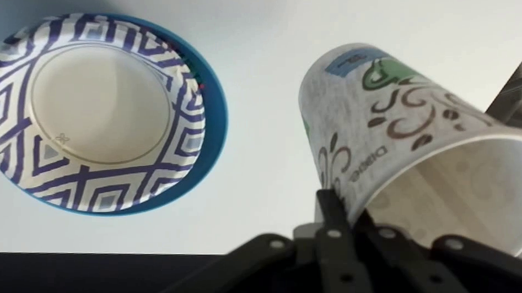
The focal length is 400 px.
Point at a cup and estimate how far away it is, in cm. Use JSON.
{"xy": [446, 172], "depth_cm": 20.3}
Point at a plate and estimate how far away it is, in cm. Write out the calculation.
Location: (89, 108)
Opposite edges: (6, 176), (182, 56)
Size in pixels = sqrt((182 - 6)^2 + (176 - 56)^2) = 213 px
Real size: about 15.0 cm
Distance from the camera = focal length * real size / size in pixels = 400 * 15.0 / 213 = 28.2 cm
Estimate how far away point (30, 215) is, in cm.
40.5
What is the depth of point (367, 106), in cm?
16.8
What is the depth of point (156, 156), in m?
0.33
